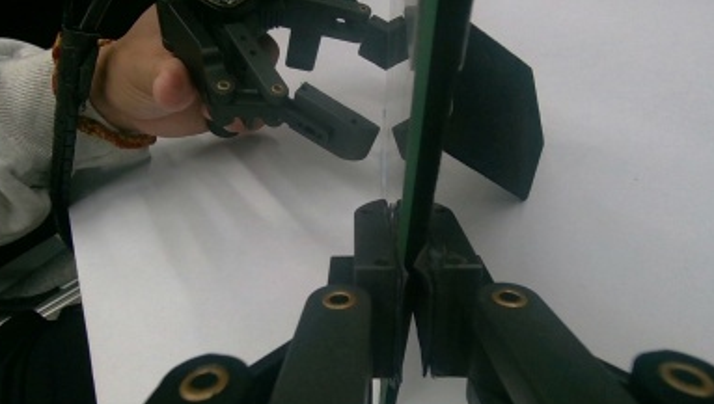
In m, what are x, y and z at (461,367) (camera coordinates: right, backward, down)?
(0.020, -0.078, 0.032)

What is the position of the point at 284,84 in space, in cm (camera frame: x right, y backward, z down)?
(-3.4, -19.3, -5.6)

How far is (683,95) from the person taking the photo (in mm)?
226

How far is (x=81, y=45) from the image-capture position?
222 millimetres

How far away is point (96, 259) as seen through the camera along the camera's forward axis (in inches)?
9.60

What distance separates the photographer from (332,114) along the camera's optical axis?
195 millimetres

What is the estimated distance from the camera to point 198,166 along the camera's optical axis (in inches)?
11.36

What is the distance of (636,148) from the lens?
0.206 metres

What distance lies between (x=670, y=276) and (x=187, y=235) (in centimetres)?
23.7

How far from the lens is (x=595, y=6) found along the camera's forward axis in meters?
0.325

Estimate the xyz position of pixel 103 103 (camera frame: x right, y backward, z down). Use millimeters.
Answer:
(-160, -259, -62)

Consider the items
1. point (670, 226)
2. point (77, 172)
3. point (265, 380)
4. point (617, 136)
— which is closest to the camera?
point (265, 380)

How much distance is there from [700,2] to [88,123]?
0.443 m

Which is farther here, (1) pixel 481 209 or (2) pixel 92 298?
(2) pixel 92 298

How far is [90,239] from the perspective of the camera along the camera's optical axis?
25.9cm

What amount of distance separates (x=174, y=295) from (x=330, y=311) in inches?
6.71

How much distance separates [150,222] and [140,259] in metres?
0.031

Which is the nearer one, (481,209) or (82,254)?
(481,209)

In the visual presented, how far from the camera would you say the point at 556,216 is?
0.187 metres

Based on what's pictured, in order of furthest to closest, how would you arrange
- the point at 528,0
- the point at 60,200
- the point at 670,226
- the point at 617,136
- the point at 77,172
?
the point at 528,0 > the point at 77,172 > the point at 60,200 > the point at 617,136 > the point at 670,226

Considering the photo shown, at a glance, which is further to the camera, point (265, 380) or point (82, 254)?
point (82, 254)

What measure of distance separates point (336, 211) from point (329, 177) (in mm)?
30

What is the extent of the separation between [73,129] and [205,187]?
3.26 inches
